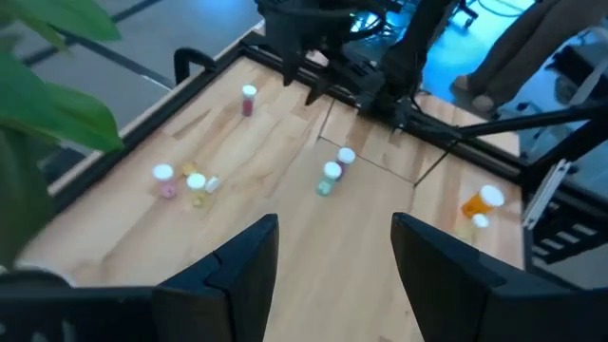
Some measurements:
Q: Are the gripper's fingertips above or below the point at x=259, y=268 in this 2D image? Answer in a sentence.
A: The gripper's fingertips appear above the point at x=259, y=268 in the 2D image.
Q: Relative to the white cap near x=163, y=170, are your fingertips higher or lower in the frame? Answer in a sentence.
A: In the frame, the fingertips appear lower than the white cap near x=163, y=170.
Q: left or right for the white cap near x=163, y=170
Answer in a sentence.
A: From the hand's current position, the white cap near x=163, y=170 is to the left.
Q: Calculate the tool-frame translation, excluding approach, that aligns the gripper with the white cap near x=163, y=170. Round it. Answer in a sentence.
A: The in-plane displacement from the gripper axis to the white cap near x=163, y=170 amounts to 22 cm to the left and 9 cm down.
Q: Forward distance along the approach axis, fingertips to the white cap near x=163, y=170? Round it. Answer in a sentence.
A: Moving straight along its axis, the tool tip reaches the level of the white cap near x=163, y=170 after 33 cm.
